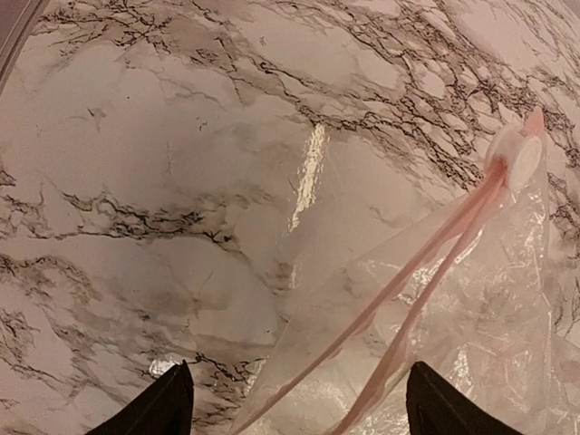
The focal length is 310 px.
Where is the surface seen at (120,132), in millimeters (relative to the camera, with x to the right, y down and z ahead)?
(-97, -50, 146)

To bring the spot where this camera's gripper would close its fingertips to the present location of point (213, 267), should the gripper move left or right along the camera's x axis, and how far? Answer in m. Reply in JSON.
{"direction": "left", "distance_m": 0.043}

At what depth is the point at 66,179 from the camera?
0.14m

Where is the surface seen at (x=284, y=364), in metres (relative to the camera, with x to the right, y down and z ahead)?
(-0.007, 0.078, 0.158)

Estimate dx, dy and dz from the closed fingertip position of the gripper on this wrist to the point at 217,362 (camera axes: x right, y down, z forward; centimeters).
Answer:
(-4.3, 2.2, 5.8)

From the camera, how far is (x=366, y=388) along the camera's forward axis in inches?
6.57

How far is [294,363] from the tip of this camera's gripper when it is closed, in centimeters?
7.1

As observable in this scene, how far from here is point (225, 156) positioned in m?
0.16

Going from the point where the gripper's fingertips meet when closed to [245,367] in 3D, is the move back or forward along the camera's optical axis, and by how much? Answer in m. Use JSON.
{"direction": "forward", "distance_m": 0.060}

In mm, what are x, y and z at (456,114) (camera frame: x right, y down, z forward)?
(116, -79, 192)

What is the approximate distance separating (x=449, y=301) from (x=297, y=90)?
0.16 meters

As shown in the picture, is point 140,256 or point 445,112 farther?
point 445,112

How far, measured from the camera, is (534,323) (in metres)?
0.20

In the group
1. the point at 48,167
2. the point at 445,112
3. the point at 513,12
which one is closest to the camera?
the point at 48,167

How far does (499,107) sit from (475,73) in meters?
0.04

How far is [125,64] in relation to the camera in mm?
147

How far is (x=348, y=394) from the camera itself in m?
0.16

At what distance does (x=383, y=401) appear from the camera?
16.9cm

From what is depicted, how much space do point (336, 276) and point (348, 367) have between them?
0.06 metres

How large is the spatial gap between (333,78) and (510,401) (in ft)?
0.98

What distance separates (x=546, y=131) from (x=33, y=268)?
0.42m

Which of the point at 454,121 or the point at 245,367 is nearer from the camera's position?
the point at 245,367

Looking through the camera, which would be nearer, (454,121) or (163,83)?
(163,83)

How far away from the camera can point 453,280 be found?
0.597 feet

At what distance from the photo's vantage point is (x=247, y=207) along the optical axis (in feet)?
0.52

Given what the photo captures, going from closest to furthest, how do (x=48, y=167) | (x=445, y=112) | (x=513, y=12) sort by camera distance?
(x=48, y=167)
(x=445, y=112)
(x=513, y=12)

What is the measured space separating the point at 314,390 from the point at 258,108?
16.4cm
